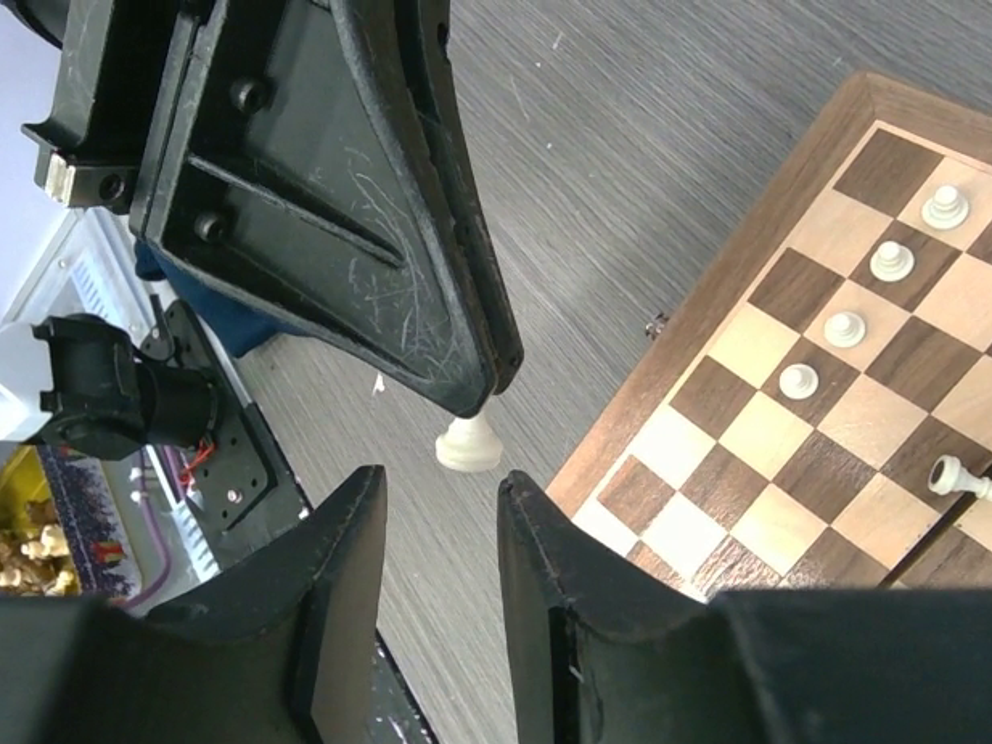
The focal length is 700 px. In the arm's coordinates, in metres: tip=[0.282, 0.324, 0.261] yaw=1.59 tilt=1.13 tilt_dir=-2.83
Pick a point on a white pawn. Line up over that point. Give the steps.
White pawn: at (949, 478)
Spot straight below the gripper: (682, 498)
Gap right in the picture ≈ 0.106 m
Gap up in the picture ≈ 0.006 m
Picture right, in the arm's axes = (cos(yaw), sin(yaw)) = (cos(1.59), sin(1.59)) = (-0.019, 1.000)
Picture up, in the arm's axes = (-sin(yaw), cos(yaw)) = (-1.000, -0.019)
Move = gap right × picture right + gap up × picture up = 0.106 × (-0.019, 1.000) + 0.006 × (-1.000, -0.019) = (-0.008, 0.106) m
New position = tip + move = (0.282, 0.324) + (-0.008, 0.106) = (0.274, 0.430) m
Length of the move = √((-0.008)² + 0.106²) = 0.106 m
Lined up before moving (within 0.02 m)? 0.106 ≥ 0.02, so no
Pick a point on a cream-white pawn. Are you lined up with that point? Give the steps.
Cream-white pawn: at (467, 445)
Spot straight below the gripper: (682, 498)
Gap right in the picture ≈ -0.002 m
Gap up in the picture ≈ 0.009 m
Picture right, in the arm's axes = (cos(yaw), sin(yaw)) = (cos(1.59), sin(1.59)) = (-0.019, 1.000)
Picture up, in the arm's axes = (-sin(yaw), cos(yaw)) = (-1.000, -0.019)
Move = gap right × picture right + gap up × picture up = -0.002 × (-0.019, 1.000) + 0.009 × (-1.000, -0.019) = (-0.009, -0.002) m
New position = tip + move = (0.282, 0.324) + (-0.009, -0.002) = (0.273, 0.322) m
Length of the move = √((-0.009)² + (-0.002)²) = 0.009 m
Lined up (within 0.02 m)? 0.009 < 0.02, so yes
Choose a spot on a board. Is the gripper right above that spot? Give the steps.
Board: at (741, 486)
Spot straight below the gripper: (682, 498)
Gap right in the picture ≈ 0.027 m
Gap up in the picture ≈ 0.005 m
Picture right, in the arm's axes = (cos(yaw), sin(yaw)) = (cos(1.59), sin(1.59)) = (-0.019, 1.000)
Picture up, in the arm's axes = (-sin(yaw), cos(yaw)) = (-1.000, -0.019)
Move = gap right × picture right + gap up × picture up = 0.027 × (-0.019, 1.000) + 0.005 × (-1.000, -0.019) = (-0.006, 0.027) m
New position = tip + move = (0.282, 0.324) + (-0.006, 0.027) = (0.276, 0.351) m
Length of the move = √((-0.006)² + 0.027²) = 0.028 m
Lined up (within 0.02 m)? 0.028 ≥ 0.02, so no
